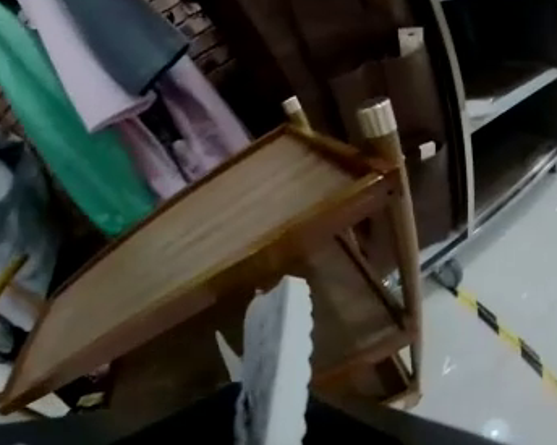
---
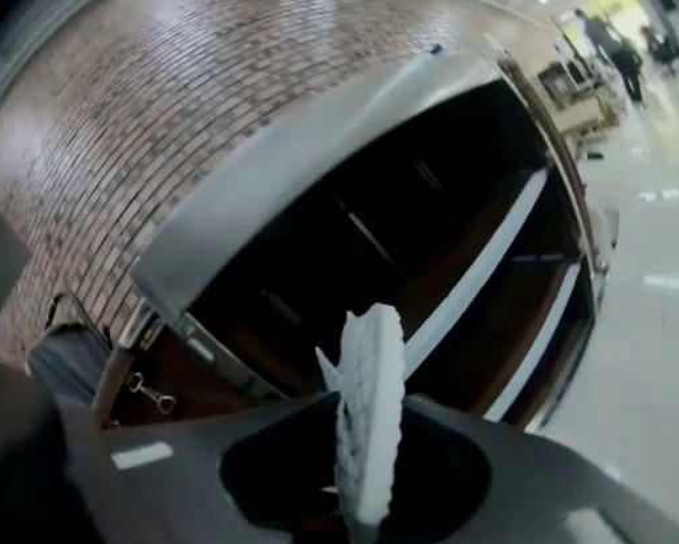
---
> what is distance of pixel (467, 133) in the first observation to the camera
0.459 metres
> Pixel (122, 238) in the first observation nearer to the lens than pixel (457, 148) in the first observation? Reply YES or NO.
YES
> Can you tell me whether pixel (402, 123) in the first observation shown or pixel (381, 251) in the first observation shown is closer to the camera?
Pixel (402, 123) in the first observation shown
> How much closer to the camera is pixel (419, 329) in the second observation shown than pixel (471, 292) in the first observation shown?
0.375 metres
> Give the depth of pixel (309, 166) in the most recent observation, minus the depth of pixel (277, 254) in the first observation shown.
0.045 metres
